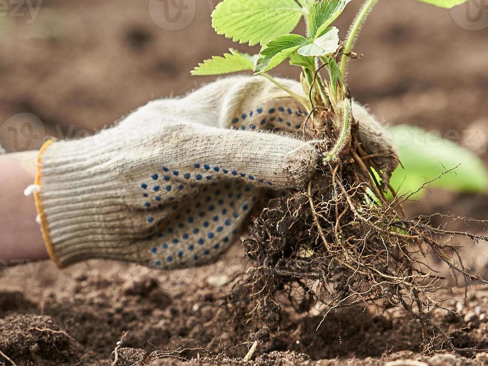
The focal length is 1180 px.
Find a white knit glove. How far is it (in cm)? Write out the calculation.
Pixel: (178, 173)
Opposite edges: (43, 223), (363, 111)
Apparent span = √((363 − 43)² + (223 − 111)²) = 339 px
True span ≈ 20.5 cm
Depth = focal length × true span / apparent span = 1180 × 20.5 / 339 = 71.4 cm
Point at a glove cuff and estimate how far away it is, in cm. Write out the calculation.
Pixel: (82, 204)
Opposite edges: (58, 141), (103, 258)
Apparent span = √((103 − 58)² + (258 − 141)²) = 125 px
True span ≈ 7.6 cm
Depth = focal length × true span / apparent span = 1180 × 7.6 / 125 = 71.7 cm
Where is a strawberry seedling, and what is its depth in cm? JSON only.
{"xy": [351, 183], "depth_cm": 68.0}
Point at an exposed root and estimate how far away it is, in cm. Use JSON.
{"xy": [349, 250], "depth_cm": 66.3}
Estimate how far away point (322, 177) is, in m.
0.678
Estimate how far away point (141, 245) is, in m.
0.728
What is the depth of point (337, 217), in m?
0.664
